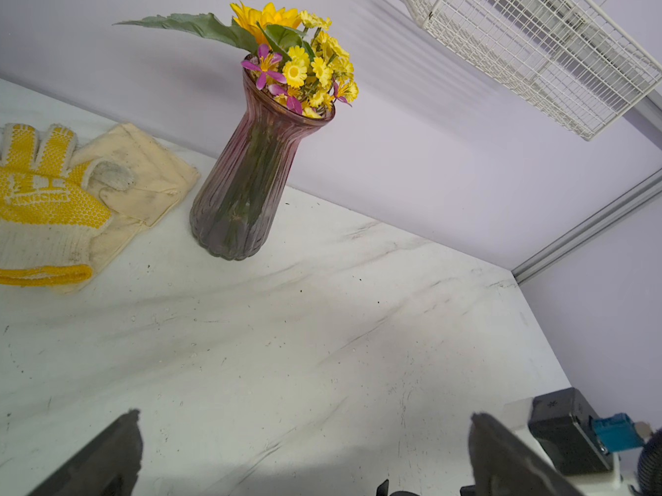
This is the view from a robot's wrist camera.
In the photo, the cream cloth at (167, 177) is found to the left of the gripper.
The left-right offset of the yellow work glove with respect to the end effector is 10.9 inches to the left.
Only counting the approach direction, the cream cloth is forward of the fingertip plane by 14.9 inches.
